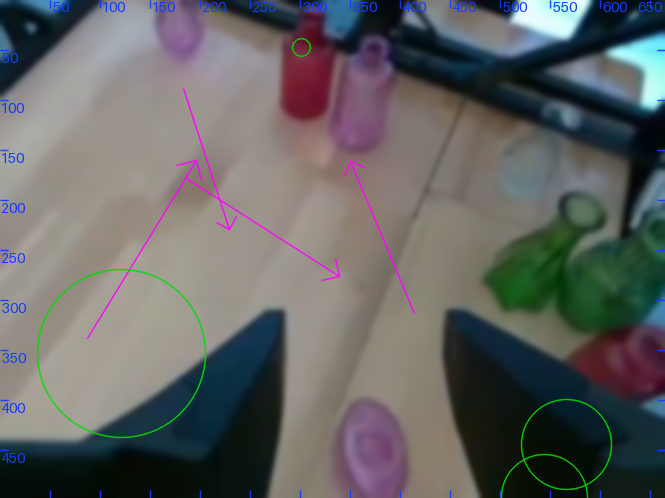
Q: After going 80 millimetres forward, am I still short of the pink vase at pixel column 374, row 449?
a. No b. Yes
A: b.
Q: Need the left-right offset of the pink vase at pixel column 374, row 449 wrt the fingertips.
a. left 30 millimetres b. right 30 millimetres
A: b.
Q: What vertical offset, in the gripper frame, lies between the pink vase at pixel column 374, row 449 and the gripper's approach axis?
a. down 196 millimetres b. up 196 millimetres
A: a.
